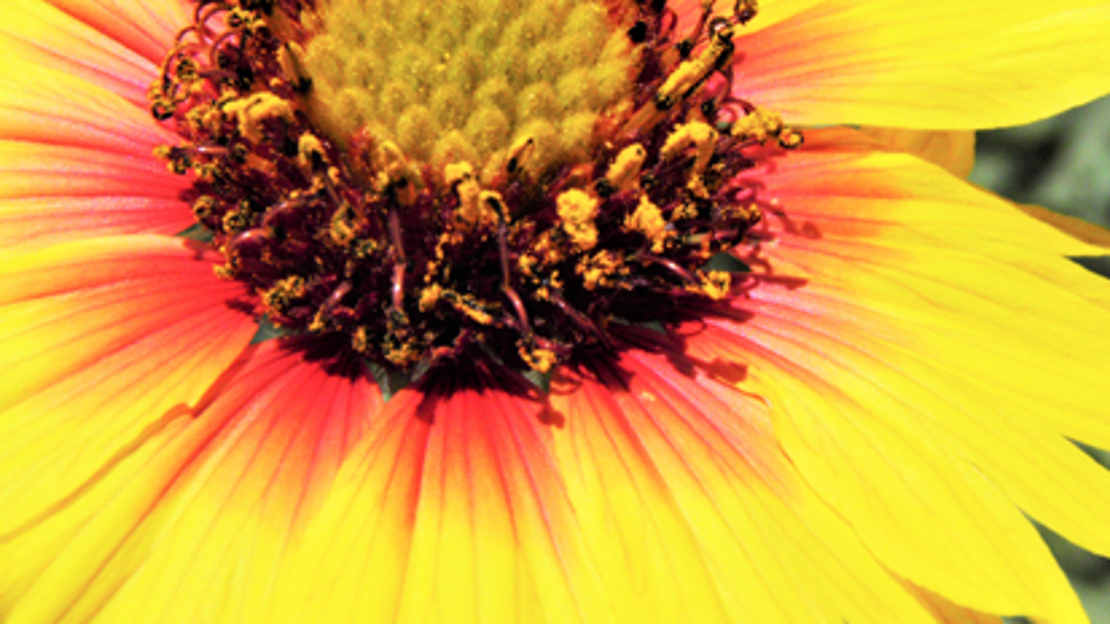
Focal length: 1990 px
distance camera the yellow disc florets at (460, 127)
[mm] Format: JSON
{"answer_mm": 97}
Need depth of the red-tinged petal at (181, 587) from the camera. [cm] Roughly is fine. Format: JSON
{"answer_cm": 9}
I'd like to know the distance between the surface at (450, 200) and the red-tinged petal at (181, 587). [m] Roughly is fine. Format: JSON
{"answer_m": 0.02}
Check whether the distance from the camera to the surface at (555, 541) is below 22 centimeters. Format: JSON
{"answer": true}
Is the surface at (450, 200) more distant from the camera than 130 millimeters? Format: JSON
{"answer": false}
